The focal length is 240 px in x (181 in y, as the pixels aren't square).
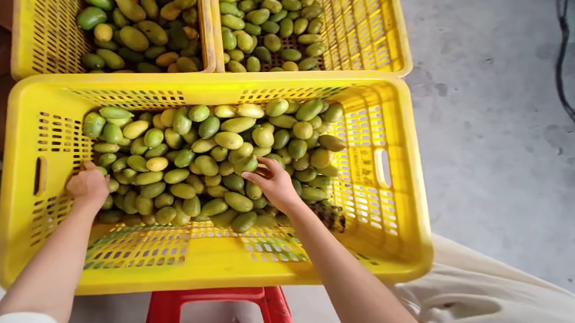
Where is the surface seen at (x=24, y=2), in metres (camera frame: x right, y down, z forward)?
(-0.448, -0.370, 0.256)

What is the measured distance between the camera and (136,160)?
467 mm

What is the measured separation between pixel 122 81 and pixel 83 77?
0.187 feet

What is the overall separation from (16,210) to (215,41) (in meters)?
0.483

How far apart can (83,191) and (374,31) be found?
0.709 m

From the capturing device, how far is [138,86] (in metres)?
0.321

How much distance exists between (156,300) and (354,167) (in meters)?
0.580

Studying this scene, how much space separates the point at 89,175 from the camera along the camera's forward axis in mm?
383

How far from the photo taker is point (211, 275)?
352 mm

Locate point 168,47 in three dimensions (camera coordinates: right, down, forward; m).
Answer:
(-0.304, -0.405, 0.530)

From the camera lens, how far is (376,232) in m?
0.538

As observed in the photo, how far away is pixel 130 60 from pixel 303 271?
70.5 centimetres

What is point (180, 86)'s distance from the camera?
13.68 inches

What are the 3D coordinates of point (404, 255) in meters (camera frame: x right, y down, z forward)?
(0.164, 0.185, 0.477)

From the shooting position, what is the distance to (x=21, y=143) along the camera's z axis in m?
0.256

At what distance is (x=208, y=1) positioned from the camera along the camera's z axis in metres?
0.355

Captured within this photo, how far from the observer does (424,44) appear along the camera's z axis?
85.1 centimetres

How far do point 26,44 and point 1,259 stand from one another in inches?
18.38
